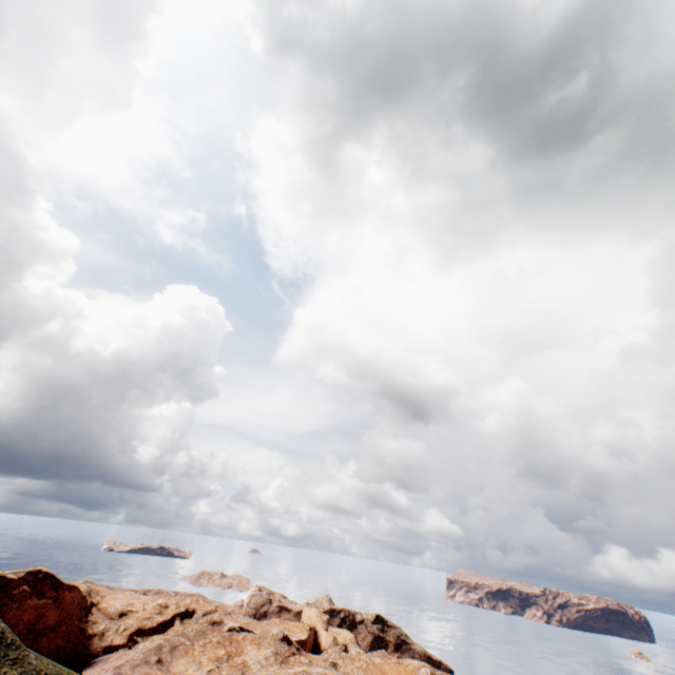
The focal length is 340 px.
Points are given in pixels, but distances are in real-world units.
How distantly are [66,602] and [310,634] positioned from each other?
45571mm

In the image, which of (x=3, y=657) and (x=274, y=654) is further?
(x=274, y=654)

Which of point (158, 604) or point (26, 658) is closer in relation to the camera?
point (26, 658)

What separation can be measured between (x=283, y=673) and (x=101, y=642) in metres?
28.6

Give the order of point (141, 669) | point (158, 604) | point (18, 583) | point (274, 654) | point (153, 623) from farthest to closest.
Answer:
point (158, 604)
point (153, 623)
point (274, 654)
point (18, 583)
point (141, 669)

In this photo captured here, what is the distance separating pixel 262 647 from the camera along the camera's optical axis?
49438mm

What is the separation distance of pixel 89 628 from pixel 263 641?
24.4 meters

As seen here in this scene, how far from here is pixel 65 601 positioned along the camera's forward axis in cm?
4384

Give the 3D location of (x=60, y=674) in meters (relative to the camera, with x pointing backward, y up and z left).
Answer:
(-31.28, -31.23, 25.66)

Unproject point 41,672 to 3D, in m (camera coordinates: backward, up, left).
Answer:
(-29.75, -29.52, 26.08)

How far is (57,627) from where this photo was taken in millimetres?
41844

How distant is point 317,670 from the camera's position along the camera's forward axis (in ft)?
141

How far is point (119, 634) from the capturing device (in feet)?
164

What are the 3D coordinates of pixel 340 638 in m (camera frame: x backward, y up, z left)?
(-71.88, -64.13, -0.56)

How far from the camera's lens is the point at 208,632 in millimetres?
49375

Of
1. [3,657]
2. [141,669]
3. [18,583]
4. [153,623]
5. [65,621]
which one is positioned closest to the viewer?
[3,657]

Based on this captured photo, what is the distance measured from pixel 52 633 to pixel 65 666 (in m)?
5.34

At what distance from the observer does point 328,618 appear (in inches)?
3083

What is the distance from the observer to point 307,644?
211 ft

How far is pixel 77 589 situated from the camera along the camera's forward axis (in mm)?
45812

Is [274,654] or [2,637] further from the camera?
[274,654]

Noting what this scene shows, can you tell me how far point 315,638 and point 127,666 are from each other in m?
48.8

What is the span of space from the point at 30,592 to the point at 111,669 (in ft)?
49.0
